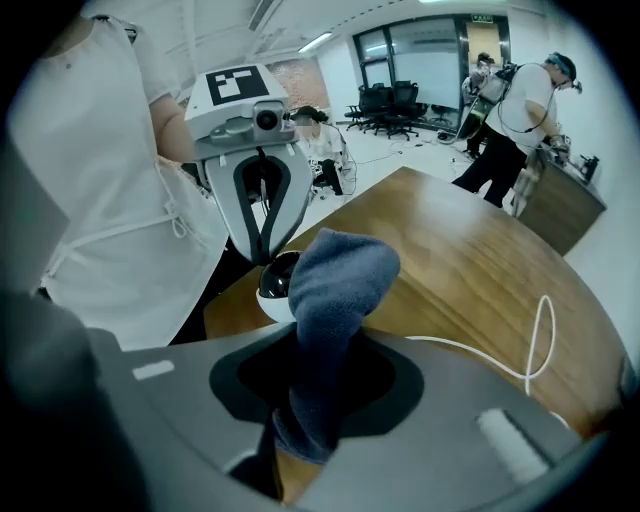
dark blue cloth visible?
Yes
